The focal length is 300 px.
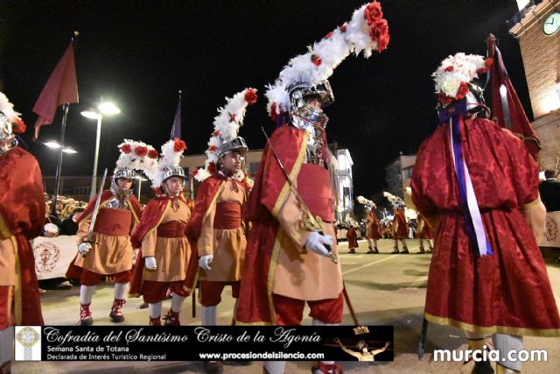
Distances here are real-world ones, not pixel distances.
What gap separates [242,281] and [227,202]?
5.12ft

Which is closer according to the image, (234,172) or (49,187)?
(234,172)

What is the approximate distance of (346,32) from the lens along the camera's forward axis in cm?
242

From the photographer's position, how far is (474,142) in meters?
2.25

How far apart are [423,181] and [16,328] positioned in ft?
10.9

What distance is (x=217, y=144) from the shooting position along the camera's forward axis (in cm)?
437

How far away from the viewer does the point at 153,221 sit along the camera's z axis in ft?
13.5

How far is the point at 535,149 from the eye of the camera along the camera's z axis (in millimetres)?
2795

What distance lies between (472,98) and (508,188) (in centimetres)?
85

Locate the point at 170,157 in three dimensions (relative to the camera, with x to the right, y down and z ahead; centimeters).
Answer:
(-178, -48, 488)

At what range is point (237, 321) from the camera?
6.60ft

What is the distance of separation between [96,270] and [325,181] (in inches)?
161

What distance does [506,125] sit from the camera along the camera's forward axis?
3039 millimetres

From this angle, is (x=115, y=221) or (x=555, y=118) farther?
(x=555, y=118)

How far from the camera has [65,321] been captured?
471 centimetres

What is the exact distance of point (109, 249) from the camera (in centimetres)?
479

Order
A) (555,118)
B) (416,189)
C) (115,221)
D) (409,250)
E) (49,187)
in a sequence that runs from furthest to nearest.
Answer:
(49,187) → (555,118) → (409,250) → (115,221) → (416,189)

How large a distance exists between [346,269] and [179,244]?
6.62 m

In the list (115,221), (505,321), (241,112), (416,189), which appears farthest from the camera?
(115,221)

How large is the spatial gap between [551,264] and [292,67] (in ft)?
30.0

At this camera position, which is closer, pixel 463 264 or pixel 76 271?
pixel 463 264

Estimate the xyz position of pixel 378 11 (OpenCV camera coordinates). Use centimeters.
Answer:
(75, -133, 228)

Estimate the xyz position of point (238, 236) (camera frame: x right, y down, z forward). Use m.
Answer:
(-0.48, 0.57, 3.48)
